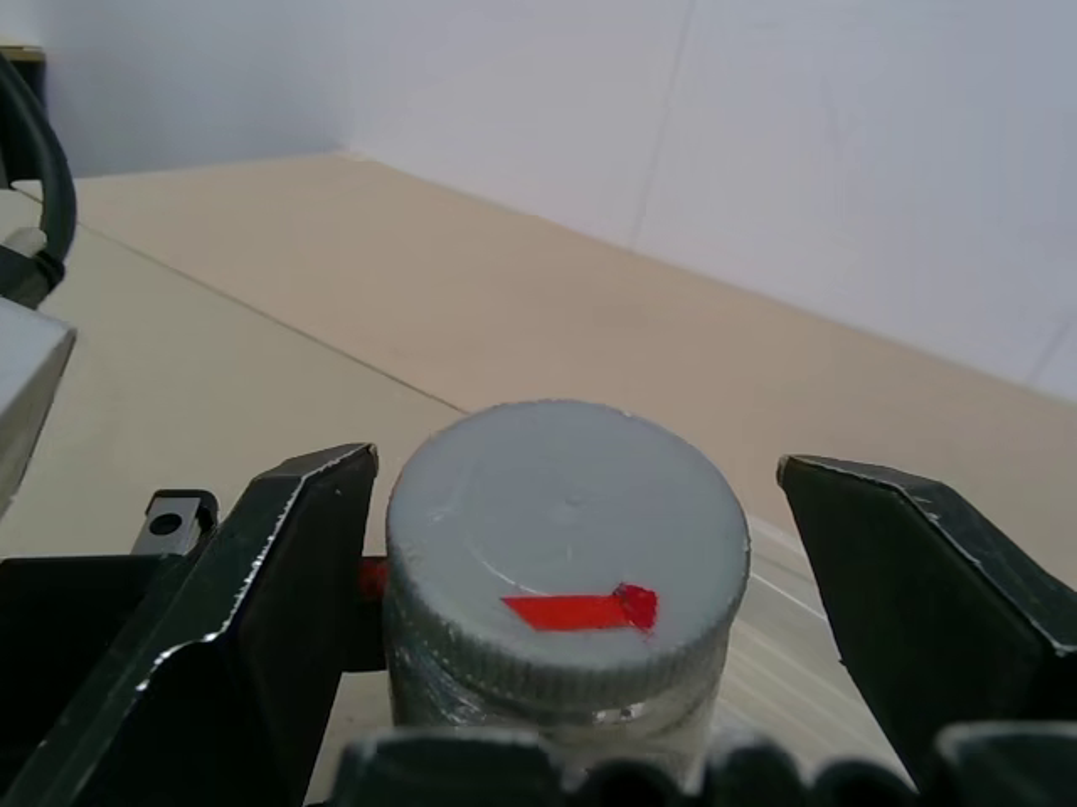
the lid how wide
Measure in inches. Just about 1.7 inches.
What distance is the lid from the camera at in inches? Close to 2.9 inches.
